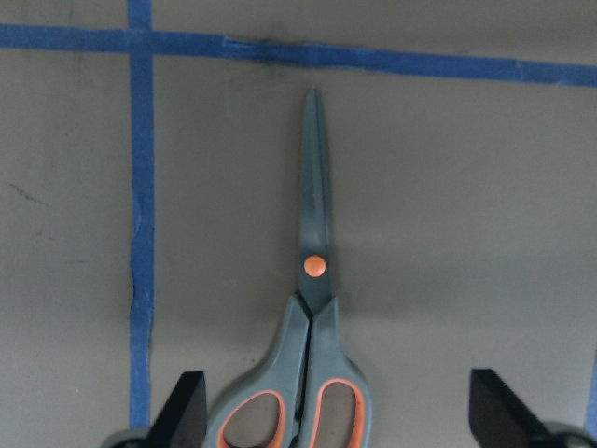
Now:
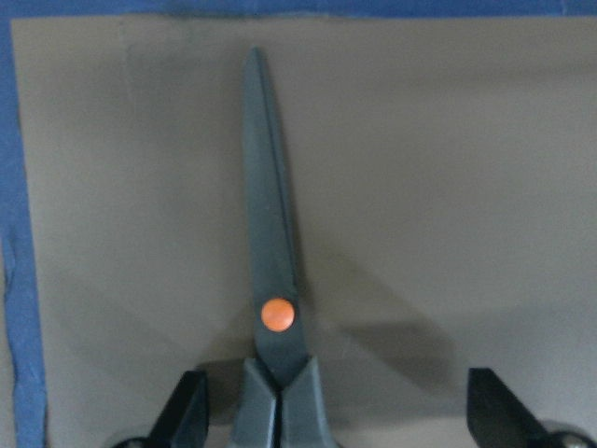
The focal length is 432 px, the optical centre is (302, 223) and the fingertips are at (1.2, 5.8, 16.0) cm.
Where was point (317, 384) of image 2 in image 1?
[337, 314]
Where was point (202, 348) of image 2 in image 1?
[261, 284]
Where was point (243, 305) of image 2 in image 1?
[291, 257]
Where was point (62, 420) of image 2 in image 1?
[162, 327]
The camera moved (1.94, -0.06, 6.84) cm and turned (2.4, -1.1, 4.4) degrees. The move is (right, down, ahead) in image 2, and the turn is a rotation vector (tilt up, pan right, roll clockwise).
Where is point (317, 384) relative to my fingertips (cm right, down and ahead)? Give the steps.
In image 1: (337, 314)
Lens distortion: small
With the camera's turn undone = (337, 314) rotated by (-2.4, 1.1, -4.4) degrees = (353, 330)
Parallax in y = 330 - 384 = -54 px
Pixels from centre = 330 - 223 = 107 px
Depth = (focal length · move down - pixels from centre · move ahead) / parallax = (432 · (-0.06) - 107 · 6.84) / (-54) = (-25.92 - 731.88) / (-54) = -757.8 / (-54) = 14.0 cm
Right of the camera = (x - centre x) · depth / focal length = (317 - 302) · 14.0 / 432 = 0.5 cm
Down from the camera = (y - centre y) · depth / focal length = (384 - 223) · 14.0 / 432 = 5.2 cm
From the fingertips = (right, down, depth) - fingertips = (0.5, 5.2, 14.0) - (1.2, 5.8, 16.0) = (-0.7, -0.6, -2.0) cm
Between the fingers? yes
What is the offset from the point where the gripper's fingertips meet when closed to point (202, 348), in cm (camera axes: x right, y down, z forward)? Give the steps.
In image 1: (261, 284)
Lens distortion: small
With the camera's turn undone = (261, 284) rotated by (-2.4, 1.1, -4.4) degrees = (275, 305)
Parallax in x = 275 - 202 = 73 px
Pixels from centre = 275 - 302 = -27 px
Depth = (focal length · move right - pixels from centre · move ahead) / parallax = (432 · 1.94 - (-27) · 6.84) / 73 = (838.08 - (-184.68)) / 73 = 1022.76 / 73 = 14.0 cm
Right of the camera = (x - centre x) · depth / focal length = (202 - 302) · 14.0 / 432 = -3.2 cm
Down from the camera = (y - centre y) · depth / focal length = (348 - 223) · 14.0 / 432 = 4.1 cm
From the fingertips = (right, down, depth) - fingertips = (-3.2, 4.1, 14.0) - (1.2, 5.8, 16.0) = (-4.4, -1.7, -2.0) cm
Between the fingers? no
